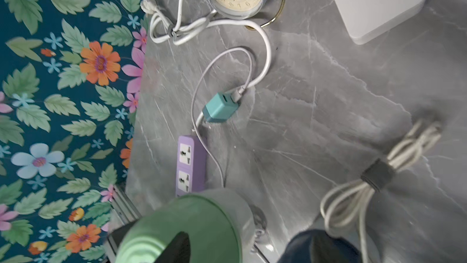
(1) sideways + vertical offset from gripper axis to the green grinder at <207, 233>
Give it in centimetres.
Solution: 3.0 left, 4.9 down
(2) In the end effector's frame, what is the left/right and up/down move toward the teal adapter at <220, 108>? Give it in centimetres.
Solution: 3.9 left, 2.2 down
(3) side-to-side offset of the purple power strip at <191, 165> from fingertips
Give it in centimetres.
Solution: 10.0 left
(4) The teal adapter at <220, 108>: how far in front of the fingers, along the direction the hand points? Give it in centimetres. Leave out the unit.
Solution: 22.4
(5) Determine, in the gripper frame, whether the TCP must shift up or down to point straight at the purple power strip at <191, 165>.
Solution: down
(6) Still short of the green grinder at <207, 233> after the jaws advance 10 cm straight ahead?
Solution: No
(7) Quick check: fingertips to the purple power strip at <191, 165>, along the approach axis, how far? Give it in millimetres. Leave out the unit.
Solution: 234
